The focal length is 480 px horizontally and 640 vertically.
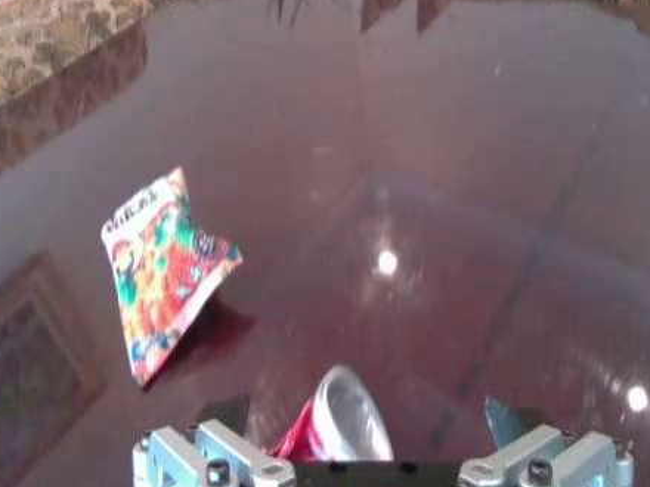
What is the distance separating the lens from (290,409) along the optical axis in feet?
1.000

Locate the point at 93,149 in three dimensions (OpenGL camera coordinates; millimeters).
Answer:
(-278, 85, -585)

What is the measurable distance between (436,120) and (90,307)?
1.123 feet

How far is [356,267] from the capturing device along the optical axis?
37.2cm

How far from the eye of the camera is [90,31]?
111.6 cm

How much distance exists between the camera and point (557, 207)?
14.44 inches

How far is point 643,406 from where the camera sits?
0.258 meters

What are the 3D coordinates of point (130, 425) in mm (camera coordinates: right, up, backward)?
(-130, -91, -322)

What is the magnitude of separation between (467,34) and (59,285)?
48.7cm

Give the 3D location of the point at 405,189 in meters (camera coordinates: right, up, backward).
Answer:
(0.071, 0.036, -0.419)

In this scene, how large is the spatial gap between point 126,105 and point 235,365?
0.423m

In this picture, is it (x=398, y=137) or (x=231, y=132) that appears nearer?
(x=398, y=137)

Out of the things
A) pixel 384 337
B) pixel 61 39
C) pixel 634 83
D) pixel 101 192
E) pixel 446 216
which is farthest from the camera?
pixel 61 39

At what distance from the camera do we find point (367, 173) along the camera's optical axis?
0.445 m

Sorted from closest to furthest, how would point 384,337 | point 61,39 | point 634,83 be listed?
point 384,337
point 634,83
point 61,39

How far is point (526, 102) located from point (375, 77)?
171 mm

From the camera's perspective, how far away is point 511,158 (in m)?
0.414

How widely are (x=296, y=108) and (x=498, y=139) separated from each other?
22.7cm

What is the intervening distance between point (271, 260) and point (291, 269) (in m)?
0.022

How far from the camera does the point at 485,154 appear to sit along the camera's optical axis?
16.77 inches

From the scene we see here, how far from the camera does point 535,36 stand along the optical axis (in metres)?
0.542

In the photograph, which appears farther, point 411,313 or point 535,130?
point 535,130

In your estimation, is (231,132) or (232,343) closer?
(232,343)
